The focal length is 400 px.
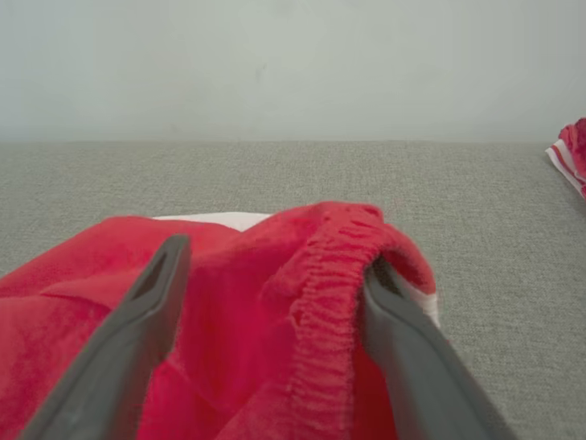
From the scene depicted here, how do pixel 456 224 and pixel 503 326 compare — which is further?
pixel 456 224

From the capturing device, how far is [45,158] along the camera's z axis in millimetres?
331

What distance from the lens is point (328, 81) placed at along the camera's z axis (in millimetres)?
447

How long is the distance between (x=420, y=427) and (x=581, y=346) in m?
0.149

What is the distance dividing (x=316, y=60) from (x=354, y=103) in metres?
0.064

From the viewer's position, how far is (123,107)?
0.497m

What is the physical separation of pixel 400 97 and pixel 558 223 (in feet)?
0.854

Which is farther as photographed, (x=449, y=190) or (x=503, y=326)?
(x=449, y=190)

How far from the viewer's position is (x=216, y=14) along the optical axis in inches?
16.43

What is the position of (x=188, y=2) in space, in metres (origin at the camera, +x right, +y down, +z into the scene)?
(-0.108, -0.225, 0.412)

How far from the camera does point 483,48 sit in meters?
0.406

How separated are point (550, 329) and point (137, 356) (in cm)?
17.9

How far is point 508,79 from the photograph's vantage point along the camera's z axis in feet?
1.381

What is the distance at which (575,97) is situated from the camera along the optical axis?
1.388 ft

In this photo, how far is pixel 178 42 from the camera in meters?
0.439

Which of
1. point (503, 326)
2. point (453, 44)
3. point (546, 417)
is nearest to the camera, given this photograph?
point (546, 417)

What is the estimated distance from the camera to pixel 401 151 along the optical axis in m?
0.314

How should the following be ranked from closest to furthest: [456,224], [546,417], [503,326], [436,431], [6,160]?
[436,431]
[546,417]
[503,326]
[456,224]
[6,160]

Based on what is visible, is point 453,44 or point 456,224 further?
point 453,44

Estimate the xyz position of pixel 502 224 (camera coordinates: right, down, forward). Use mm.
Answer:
(122, 2, 233)

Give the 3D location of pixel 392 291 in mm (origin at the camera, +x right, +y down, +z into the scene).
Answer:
(22, 16, 89)

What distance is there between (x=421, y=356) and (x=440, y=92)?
0.427m

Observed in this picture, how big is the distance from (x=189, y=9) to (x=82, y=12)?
12.2 cm
